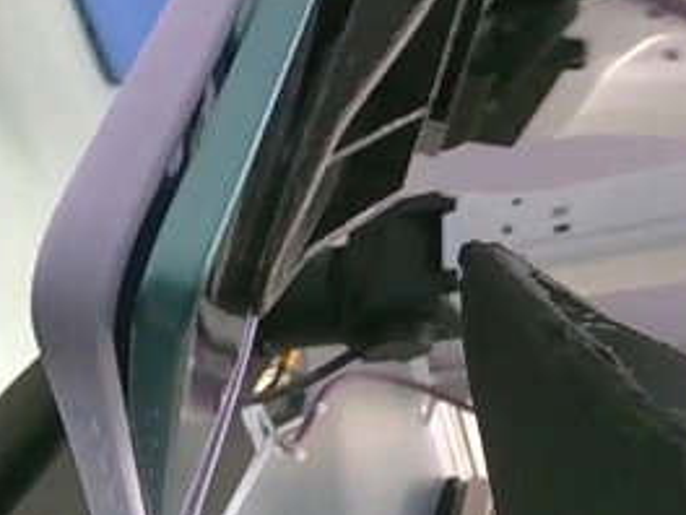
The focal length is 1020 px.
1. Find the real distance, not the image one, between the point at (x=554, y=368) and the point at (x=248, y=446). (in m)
0.545
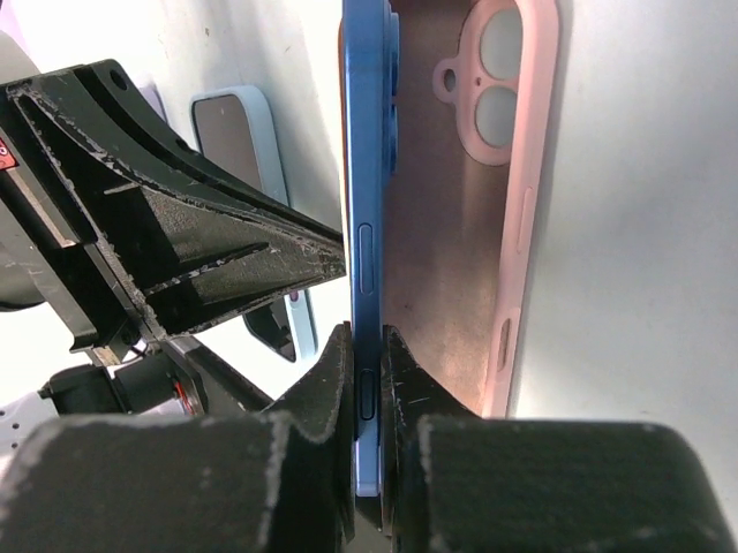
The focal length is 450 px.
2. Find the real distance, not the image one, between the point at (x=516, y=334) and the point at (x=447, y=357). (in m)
0.036
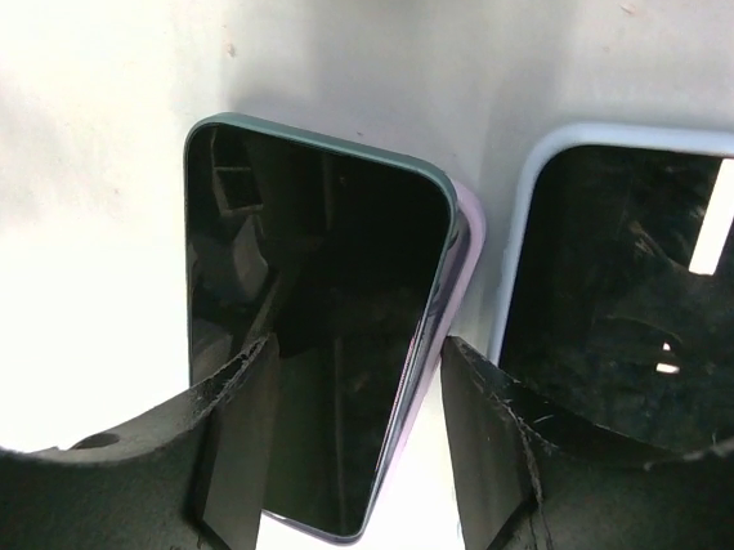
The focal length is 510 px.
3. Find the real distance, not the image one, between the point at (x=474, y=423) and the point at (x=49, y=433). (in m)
0.236
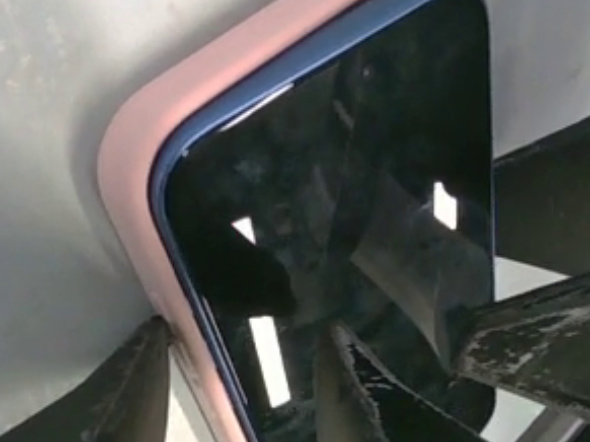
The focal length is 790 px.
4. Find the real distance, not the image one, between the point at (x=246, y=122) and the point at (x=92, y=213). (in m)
0.029
